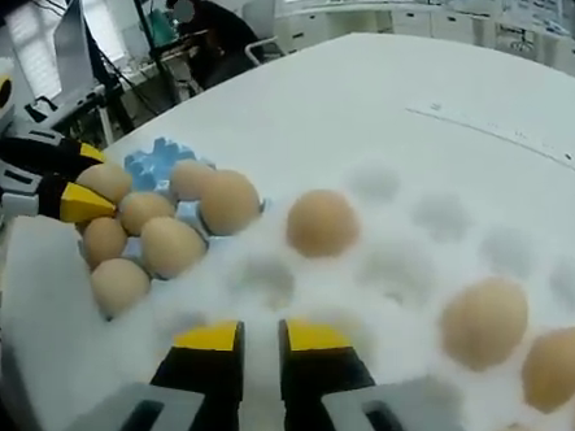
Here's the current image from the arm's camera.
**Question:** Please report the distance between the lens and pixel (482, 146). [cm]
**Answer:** 23.8 cm

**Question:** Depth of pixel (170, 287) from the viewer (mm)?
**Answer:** 149 mm

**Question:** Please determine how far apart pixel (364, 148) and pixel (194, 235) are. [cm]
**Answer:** 19.4 cm

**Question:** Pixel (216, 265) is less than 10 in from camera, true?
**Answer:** yes

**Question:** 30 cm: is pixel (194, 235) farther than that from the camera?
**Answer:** no

